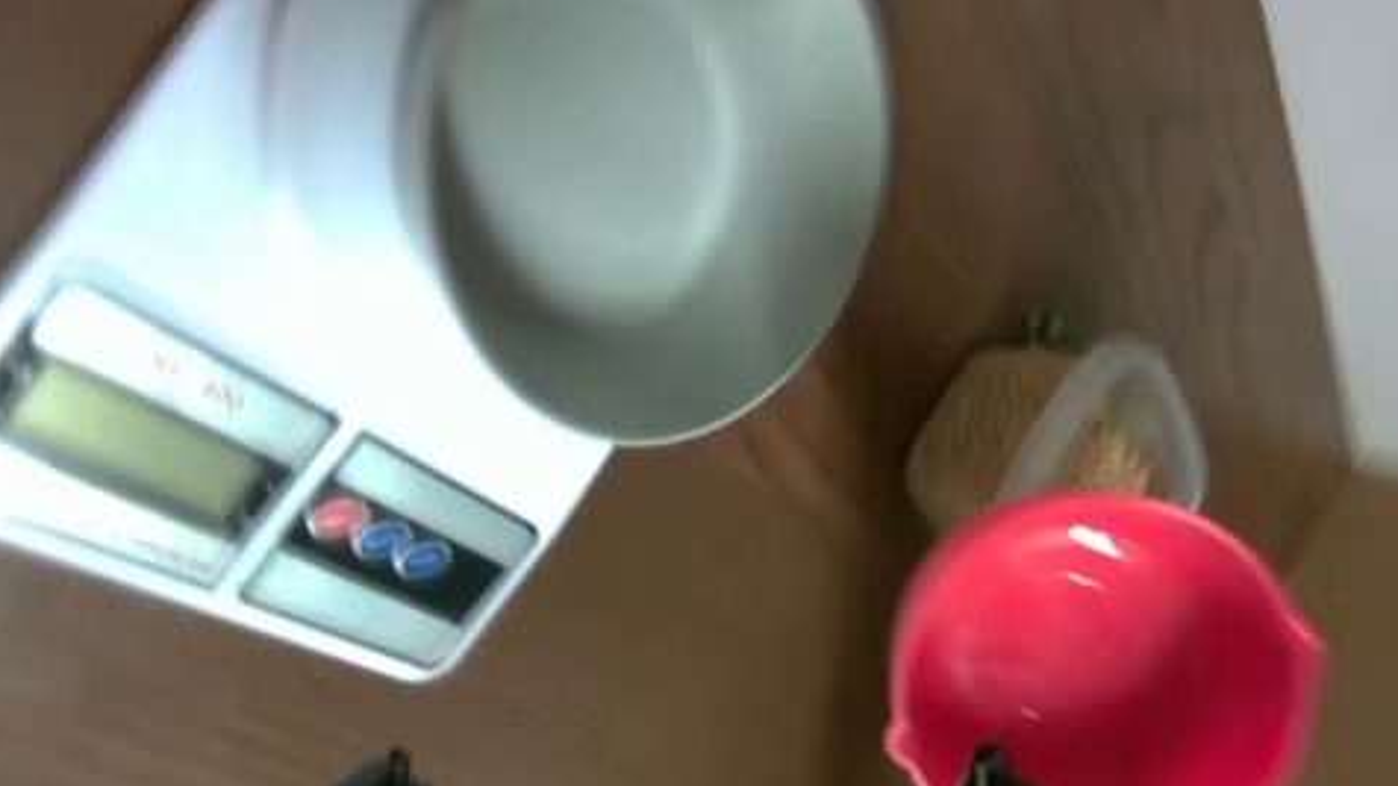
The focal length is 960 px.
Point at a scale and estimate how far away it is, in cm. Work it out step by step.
Location: (216, 419)
Endpoints: (95, 154), (574, 506)
Apparent size = √((574 − 95)² + (506 − 154)²) = 594 px
Physical size ≈ 15.1 cm
Distance from the camera = focal length × physical size ÷ apparent size = 960 × 15.1 ÷ 594 = 24.4 cm
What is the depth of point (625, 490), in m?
0.337
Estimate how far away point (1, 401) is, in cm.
19.8
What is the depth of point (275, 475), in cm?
23.8
